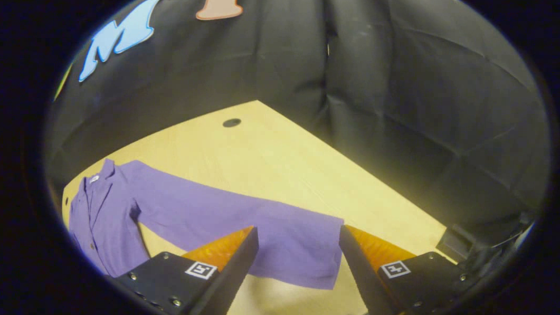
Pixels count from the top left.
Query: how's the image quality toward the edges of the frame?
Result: It's a fisheye view with a dark vignette, so the edges are distorted and the corners go black.
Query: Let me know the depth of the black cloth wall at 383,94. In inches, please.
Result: 16.3
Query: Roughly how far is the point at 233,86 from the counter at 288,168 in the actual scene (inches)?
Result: 16.4
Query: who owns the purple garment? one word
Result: Unknown
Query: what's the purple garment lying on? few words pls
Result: a light wood tabletop
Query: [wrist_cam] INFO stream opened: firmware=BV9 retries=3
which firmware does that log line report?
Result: The log line reports firmware BV9.
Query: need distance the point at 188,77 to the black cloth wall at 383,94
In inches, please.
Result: 23.9
